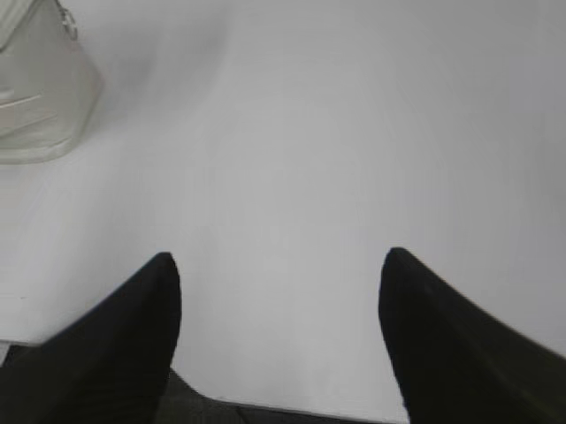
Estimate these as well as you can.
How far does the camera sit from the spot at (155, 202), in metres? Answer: Approx. 0.390 m.
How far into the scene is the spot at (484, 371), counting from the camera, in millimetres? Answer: Approx. 67 mm.
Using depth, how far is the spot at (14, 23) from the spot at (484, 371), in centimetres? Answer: Approx. 34.1 cm.
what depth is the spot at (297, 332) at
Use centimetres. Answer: Approx. 32.8 cm.
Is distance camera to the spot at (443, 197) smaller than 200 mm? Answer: No.
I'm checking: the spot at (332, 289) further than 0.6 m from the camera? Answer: No.
